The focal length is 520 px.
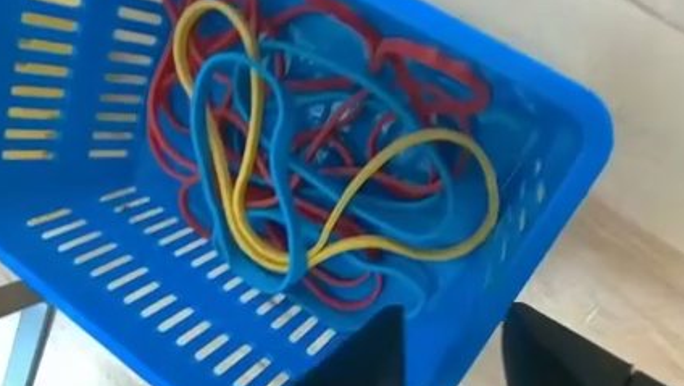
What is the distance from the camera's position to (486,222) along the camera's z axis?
5.45 inches

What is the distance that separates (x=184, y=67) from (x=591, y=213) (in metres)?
0.126

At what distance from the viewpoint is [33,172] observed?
0.580 ft

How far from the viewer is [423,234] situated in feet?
0.487

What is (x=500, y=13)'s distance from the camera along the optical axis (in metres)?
0.137

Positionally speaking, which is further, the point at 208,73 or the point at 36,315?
the point at 36,315

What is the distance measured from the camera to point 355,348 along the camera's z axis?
0.266ft

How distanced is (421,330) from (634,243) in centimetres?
6.5

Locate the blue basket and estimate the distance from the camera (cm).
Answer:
(538, 151), 13.3 cm

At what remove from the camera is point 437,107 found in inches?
5.57

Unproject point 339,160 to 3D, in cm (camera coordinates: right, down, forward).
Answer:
(0.0, -0.9, 15.6)

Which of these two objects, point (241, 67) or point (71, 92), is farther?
point (71, 92)

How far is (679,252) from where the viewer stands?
12.3cm

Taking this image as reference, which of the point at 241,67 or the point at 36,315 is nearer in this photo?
the point at 241,67

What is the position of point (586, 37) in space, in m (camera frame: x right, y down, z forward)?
(0.061, -0.039, 0.127)

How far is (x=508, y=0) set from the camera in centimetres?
13.6

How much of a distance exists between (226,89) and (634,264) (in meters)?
0.127

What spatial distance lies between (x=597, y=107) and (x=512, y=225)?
0.182 feet
